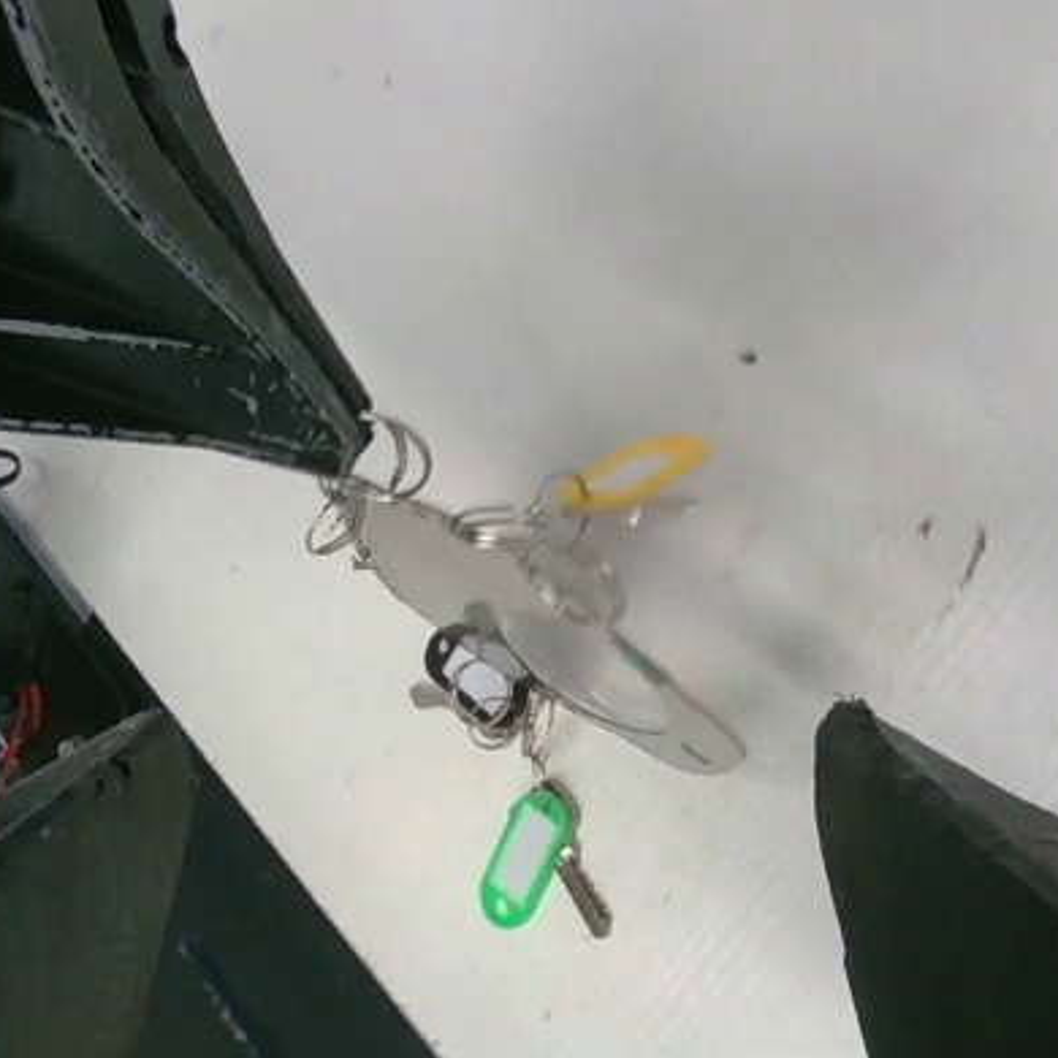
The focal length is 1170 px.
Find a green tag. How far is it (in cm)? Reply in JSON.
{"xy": [535, 834], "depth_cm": 38.4}
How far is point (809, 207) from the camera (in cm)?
36.6
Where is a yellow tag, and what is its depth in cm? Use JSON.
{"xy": [671, 454], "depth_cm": 38.0}
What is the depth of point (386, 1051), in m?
0.407
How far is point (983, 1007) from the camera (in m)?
0.096
